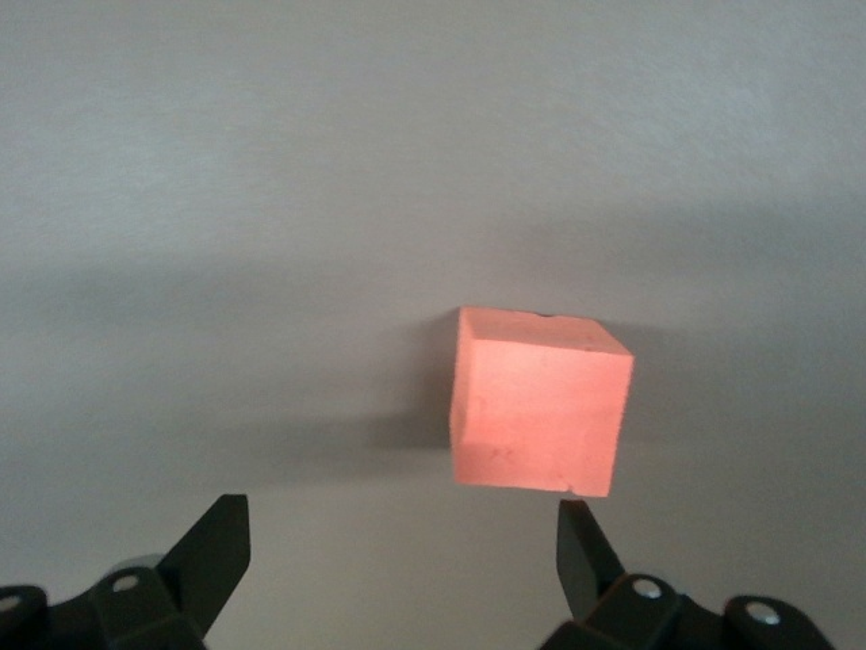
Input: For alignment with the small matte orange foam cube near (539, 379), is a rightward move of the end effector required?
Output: yes
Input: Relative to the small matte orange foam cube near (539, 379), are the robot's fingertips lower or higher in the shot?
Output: lower
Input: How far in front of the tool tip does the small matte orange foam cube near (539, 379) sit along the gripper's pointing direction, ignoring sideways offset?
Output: approx. 3.4 cm
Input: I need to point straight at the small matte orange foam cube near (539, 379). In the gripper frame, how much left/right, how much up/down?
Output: right by 4.8 cm / up by 4.1 cm
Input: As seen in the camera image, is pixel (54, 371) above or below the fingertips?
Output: above
